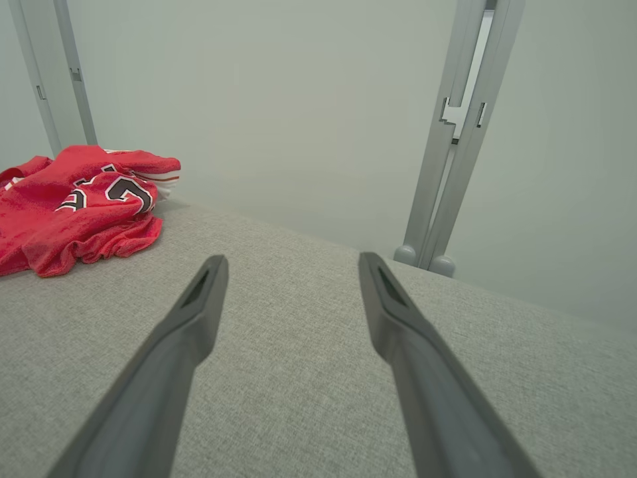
* **viewer distance to the spot at (309, 315) (cm):** 25.6
* **the spot at (388, 172) depth (from camera) (cm):** 60.7
* **distance from camera to the spot at (435, 265) (cm):** 63.7
* **farther from camera (the spot at (198, 461) vs the spot at (121, 313)):** spot at (121, 313)
* **direct distance the spot at (375, 394)–the spot at (435, 265) (cm):** 47.4
* **the spot at (544, 272) camera distance (cm):** 56.5
